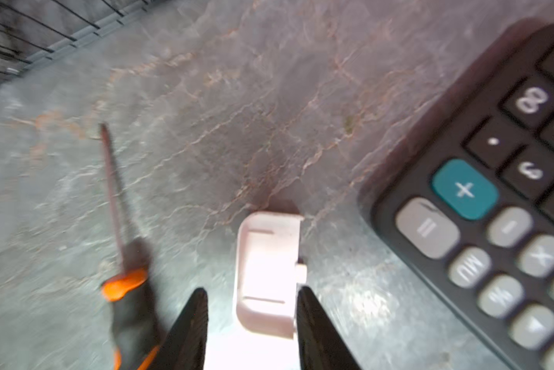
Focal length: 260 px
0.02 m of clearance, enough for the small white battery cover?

No

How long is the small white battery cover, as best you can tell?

Approx. 0.060 m

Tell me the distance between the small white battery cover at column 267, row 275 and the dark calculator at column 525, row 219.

Approx. 0.109 m

